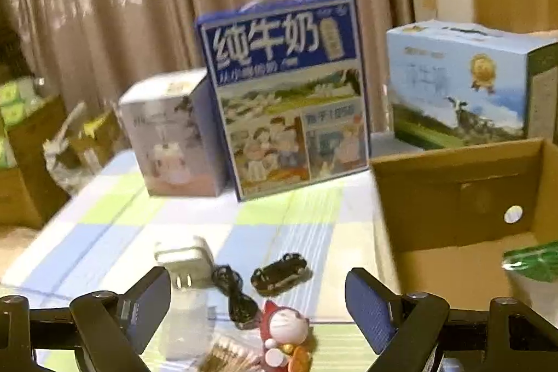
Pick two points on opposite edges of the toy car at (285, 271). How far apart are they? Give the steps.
Physical size ≈ 6.4 cm
Edges: (255, 288), (305, 261)
Size in pixels = √((305 - 255)² + (288 - 261)²) = 57 px
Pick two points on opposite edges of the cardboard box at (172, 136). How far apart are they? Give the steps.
Physical size ≈ 20.0 cm
Edges: (159, 75), (186, 195)
Size in pixels = √((186 - 159)² + (195 - 75)²) = 123 px
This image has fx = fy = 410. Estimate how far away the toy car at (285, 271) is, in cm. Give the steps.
Depth = focal length · physical size / size in pixels = 410 · 6.4 / 57 = 46.0 cm
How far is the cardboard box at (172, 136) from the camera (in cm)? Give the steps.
Depth = focal length · physical size / size in pixels = 410 · 20.0 / 123 = 66.7 cm
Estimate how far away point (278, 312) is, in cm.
36.6
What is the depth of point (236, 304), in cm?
42.0
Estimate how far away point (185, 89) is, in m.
0.589
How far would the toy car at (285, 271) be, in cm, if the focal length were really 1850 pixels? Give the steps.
Depth = focal length · physical size / size in pixels = 1850 · 6.4 / 57 = 207.7 cm
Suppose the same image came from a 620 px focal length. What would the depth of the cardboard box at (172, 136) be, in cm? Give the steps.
Depth = focal length · physical size / size in pixels = 620 · 20.0 / 123 = 100.8 cm
